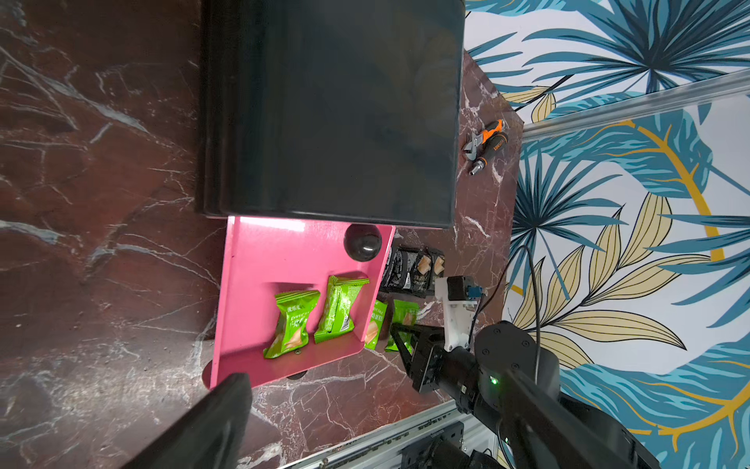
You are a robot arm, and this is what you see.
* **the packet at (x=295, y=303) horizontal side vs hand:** left
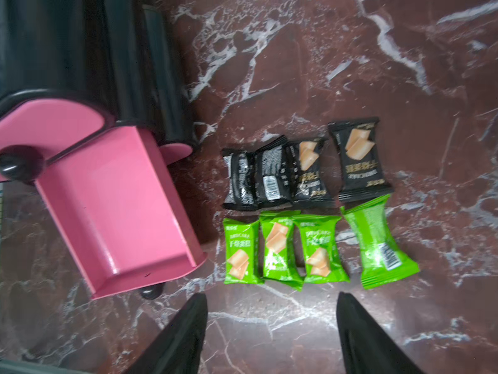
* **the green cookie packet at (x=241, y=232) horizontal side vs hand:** left
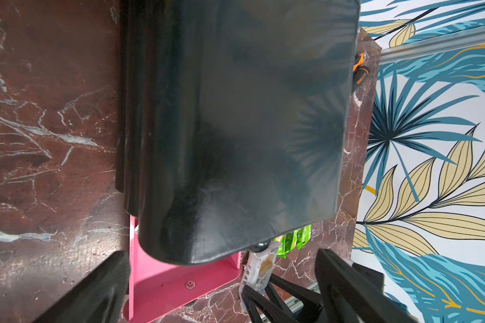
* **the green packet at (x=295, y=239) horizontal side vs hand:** right
